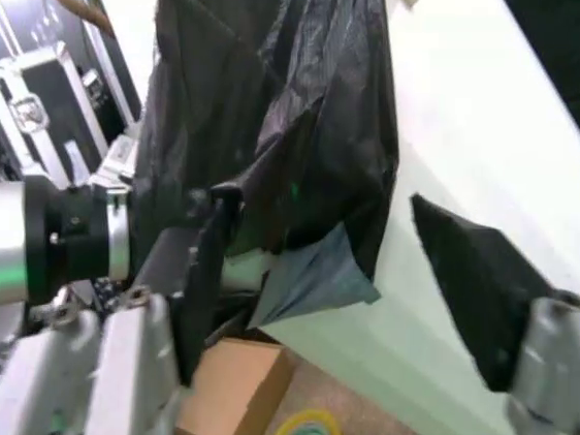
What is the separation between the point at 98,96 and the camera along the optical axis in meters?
1.307

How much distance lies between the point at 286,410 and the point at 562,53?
1.907 feet

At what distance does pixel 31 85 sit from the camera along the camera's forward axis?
94.6 centimetres

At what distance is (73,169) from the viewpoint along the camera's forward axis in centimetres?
101.6

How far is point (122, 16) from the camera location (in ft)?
2.207

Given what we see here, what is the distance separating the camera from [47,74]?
0.972m

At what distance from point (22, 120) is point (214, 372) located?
0.788m

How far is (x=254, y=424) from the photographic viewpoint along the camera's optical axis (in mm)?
611

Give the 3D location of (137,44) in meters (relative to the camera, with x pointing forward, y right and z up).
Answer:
(0.682, -0.316, 0.267)

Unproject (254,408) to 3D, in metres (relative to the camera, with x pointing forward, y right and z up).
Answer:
(0.617, -0.067, -0.265)

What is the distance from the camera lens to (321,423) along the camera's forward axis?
21.39 inches

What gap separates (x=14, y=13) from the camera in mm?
1466

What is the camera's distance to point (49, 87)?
3.189ft

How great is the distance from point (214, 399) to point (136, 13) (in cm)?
58.7

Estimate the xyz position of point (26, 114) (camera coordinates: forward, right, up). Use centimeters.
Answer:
(93.9, -75.8, 22.2)
